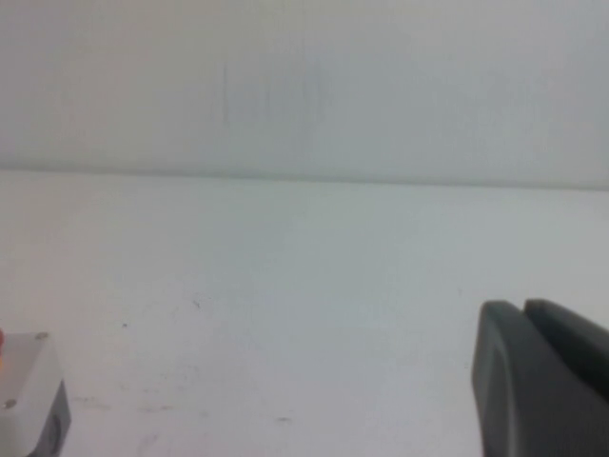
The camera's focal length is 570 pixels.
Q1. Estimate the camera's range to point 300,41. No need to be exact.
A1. About 65 centimetres.

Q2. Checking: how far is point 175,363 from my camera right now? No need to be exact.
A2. It's about 42 centimetres away.

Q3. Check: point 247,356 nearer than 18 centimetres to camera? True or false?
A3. false

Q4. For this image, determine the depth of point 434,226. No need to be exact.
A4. Somewhere near 63 centimetres.

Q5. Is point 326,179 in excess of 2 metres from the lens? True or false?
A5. false

